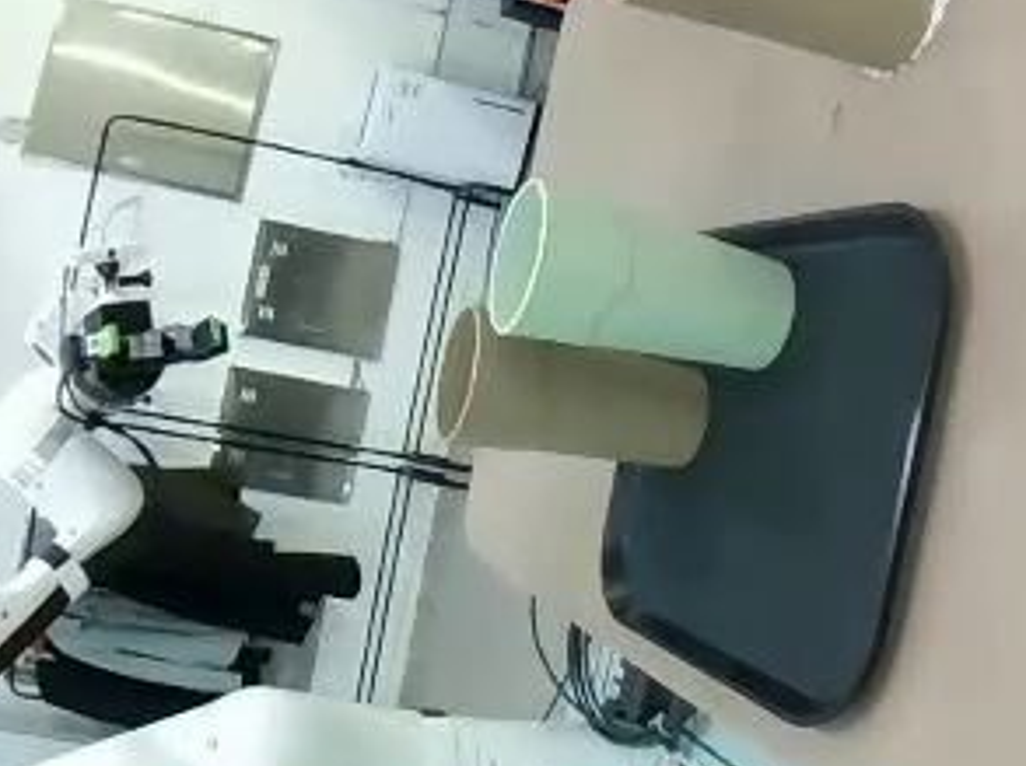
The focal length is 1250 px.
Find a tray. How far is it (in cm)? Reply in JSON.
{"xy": [754, 557], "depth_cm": 70.5}
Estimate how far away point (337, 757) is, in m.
1.001
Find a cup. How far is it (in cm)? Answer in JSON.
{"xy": [593, 271], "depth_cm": 64.5}
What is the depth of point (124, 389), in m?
1.102
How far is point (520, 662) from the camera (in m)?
3.679
